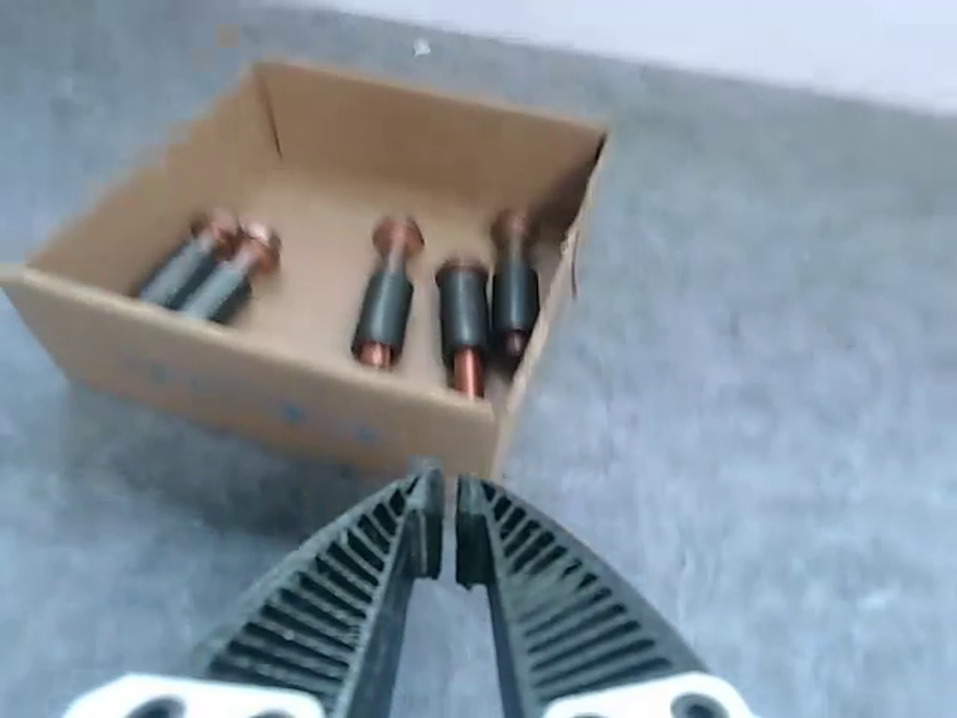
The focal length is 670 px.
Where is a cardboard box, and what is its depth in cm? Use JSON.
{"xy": [314, 153], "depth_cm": 31.6}
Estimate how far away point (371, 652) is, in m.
0.085
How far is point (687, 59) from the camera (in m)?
0.409
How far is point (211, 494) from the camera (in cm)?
21.1
